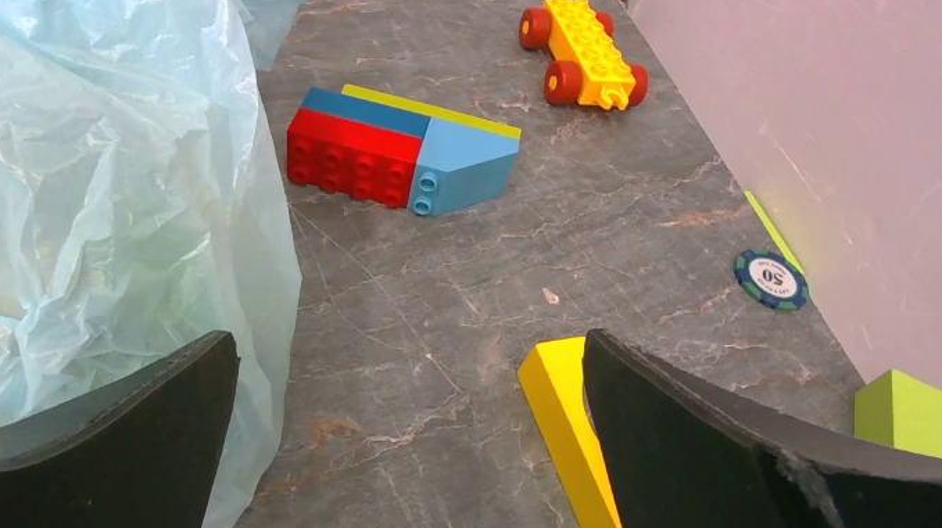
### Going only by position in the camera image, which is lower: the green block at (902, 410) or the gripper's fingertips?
The green block at (902, 410)

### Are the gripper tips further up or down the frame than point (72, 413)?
Up

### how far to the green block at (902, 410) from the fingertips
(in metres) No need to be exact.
Around 0.23 m

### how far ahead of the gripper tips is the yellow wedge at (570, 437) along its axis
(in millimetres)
Around 12 mm

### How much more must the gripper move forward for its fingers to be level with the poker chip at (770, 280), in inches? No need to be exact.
Around 5 in

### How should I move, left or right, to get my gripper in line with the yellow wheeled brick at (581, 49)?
Right

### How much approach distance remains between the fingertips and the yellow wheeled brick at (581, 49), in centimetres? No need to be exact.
Around 27 cm

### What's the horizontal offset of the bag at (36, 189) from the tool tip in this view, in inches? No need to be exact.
Left: 3 in

